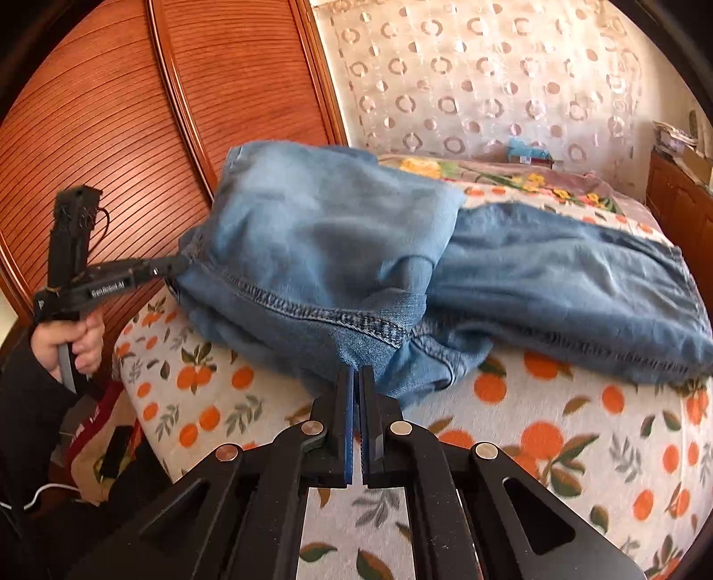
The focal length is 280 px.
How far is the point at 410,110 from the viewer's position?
5.210ft

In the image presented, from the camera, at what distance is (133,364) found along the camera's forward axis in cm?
24.1

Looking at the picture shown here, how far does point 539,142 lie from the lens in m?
1.271

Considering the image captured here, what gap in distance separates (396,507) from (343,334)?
0.342 ft

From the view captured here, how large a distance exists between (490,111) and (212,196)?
5.659 feet

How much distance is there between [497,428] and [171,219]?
89.3 centimetres

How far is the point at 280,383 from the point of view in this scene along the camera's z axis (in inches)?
7.71

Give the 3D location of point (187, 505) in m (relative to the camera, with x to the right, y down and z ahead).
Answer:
(-0.042, 0.051, 0.045)

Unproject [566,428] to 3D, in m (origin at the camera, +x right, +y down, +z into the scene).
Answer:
(0.130, 0.077, 0.119)

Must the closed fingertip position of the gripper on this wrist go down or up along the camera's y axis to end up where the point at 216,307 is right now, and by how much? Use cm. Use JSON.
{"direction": "up", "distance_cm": 3.4}

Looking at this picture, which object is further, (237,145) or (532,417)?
(237,145)

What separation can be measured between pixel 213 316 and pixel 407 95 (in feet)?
6.607

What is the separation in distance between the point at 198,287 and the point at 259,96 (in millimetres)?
930

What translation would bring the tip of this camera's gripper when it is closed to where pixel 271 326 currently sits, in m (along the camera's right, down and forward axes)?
(-0.060, -0.021, 0.056)

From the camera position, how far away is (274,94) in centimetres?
79.9

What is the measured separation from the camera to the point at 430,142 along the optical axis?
170.2 centimetres

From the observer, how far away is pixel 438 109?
1.487 m

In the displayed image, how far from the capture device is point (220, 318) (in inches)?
9.32

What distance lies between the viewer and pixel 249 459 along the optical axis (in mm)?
68

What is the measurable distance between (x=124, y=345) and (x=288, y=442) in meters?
0.357

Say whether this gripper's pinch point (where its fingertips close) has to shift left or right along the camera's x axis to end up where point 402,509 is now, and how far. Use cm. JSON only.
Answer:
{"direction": "right", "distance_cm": 2.4}

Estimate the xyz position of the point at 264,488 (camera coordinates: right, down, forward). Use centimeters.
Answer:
(-2.2, 4.4, 5.2)

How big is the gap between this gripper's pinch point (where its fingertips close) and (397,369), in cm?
3.2

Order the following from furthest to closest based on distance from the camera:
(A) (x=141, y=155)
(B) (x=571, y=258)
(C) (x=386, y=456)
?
(A) (x=141, y=155)
(B) (x=571, y=258)
(C) (x=386, y=456)

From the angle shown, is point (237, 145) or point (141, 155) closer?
point (141, 155)

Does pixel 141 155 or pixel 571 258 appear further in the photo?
pixel 141 155

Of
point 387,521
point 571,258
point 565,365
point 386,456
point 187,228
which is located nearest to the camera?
point 386,456
